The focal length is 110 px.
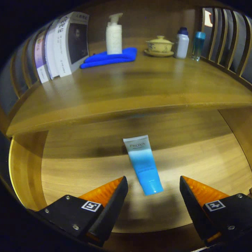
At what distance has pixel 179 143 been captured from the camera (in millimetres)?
199

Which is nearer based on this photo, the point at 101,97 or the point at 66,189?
the point at 101,97

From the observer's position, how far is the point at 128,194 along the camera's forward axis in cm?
15.9

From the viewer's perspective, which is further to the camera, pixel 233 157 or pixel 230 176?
pixel 233 157

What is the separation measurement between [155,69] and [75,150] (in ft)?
0.80

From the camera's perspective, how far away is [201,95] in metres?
0.12

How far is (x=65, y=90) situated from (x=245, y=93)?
1.098 feet

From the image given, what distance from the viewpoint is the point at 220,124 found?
0.21 meters

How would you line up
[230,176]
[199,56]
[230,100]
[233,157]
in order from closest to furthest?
[230,100] → [230,176] → [233,157] → [199,56]

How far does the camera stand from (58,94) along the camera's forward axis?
168 millimetres

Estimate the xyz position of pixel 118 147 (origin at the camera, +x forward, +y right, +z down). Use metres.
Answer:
(0.215, -0.015, 0.047)

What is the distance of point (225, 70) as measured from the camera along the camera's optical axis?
7.30 inches

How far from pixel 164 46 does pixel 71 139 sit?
353mm

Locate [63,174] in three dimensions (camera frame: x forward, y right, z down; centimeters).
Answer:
(20.0, -14.4, 11.4)

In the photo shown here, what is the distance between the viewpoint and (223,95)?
116 millimetres

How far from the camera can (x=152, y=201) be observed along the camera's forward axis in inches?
5.67

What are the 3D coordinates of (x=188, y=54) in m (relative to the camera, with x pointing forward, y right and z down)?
(0.275, 0.191, -0.290)

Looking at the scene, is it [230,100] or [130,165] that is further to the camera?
[130,165]

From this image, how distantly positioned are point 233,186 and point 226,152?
0.09 metres

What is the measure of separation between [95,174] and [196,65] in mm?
366

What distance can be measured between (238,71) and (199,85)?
17.7cm

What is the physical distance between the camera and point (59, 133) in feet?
0.88

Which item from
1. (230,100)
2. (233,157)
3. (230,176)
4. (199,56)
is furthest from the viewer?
(199,56)
